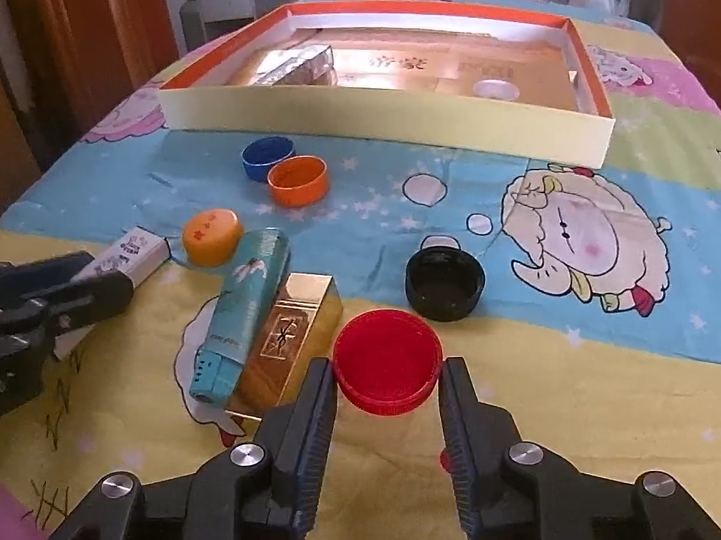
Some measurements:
width of the red cap at (389, 361) (m): 0.030
nearer the camera, the red cap at (389, 361) or the tray at (385, 122): red cap
real distance the red cap at (389, 361) to the tray at (385, 122) (m): 0.163
